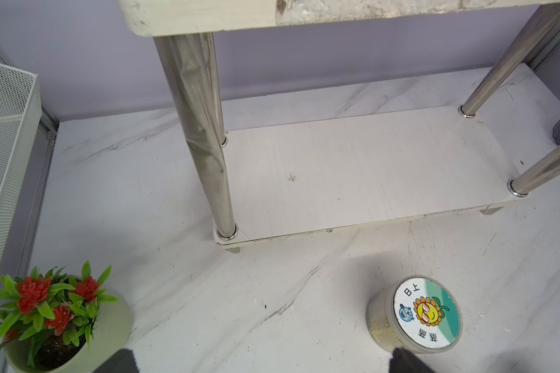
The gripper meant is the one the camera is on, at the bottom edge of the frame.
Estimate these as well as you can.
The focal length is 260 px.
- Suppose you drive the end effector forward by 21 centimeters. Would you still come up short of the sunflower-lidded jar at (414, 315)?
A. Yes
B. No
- B. No
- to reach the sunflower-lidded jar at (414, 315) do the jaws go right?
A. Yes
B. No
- A. Yes
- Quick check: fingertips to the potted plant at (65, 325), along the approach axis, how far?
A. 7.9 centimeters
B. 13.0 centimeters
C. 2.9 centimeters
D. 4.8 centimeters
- B. 13.0 centimeters
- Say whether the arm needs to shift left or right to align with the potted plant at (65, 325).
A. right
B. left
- B. left
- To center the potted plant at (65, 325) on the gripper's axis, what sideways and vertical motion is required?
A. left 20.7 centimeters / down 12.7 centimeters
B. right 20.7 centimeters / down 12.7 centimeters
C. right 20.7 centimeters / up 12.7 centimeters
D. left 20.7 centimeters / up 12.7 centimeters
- A. left 20.7 centimeters / down 12.7 centimeters
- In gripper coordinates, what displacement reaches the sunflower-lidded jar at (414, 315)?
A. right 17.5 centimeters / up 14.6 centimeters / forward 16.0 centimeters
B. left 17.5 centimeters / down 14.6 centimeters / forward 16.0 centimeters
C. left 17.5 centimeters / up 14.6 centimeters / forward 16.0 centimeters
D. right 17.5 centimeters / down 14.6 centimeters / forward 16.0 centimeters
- D. right 17.5 centimeters / down 14.6 centimeters / forward 16.0 centimeters
